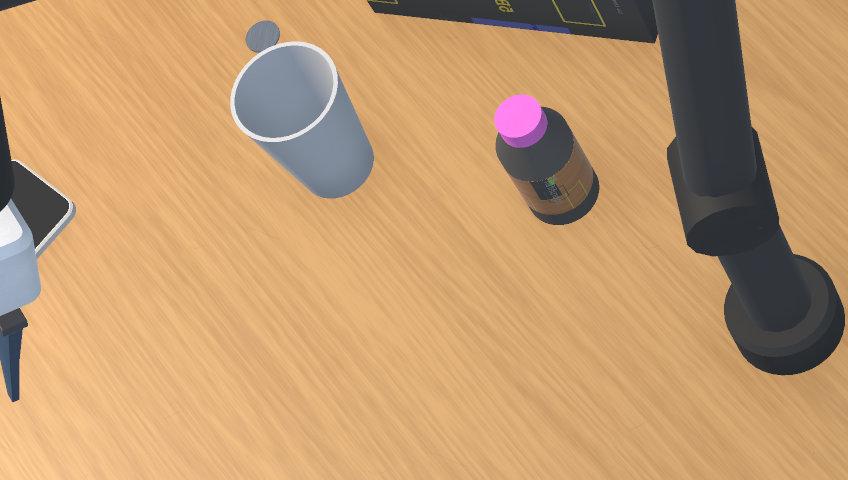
1. Along the viewing direction, how far away is the spot at [45, 389] (feet)? Reply in plain English.
Judging by eye, the spot at [45, 389] is 5.9 ft from the camera.
2. please estimate depth for the cup at [293, 103]
(Unit: feet) Reply in plain English.
In camera coordinates, the cup at [293, 103] has a depth of 5.9 ft.
3. depth of the coin at [262, 36]
(Unit: feet) Reply in plain English.
Along the camera's viewing axis, the coin at [262, 36] is 6.2 ft out.
4. distance from the cup at [293, 103] to the bottle at [544, 161] (feet)? Reply in plain English.
The estimated distance from the bottle at [544, 161] to the cup at [293, 103] is 0.7 ft.
5. How far into the scene is the bottle at [544, 161], counting from the camera (feet)? Reply in plain English.
The bottle at [544, 161] sits 5.5 ft from the camera.
6. Please identify which of the spot at [31, 221] and the spot at [810, 296] is nearest the camera. Reply in plain English.
Between the spot at [31, 221] and the spot at [810, 296], the lens is nearest to the spot at [810, 296].
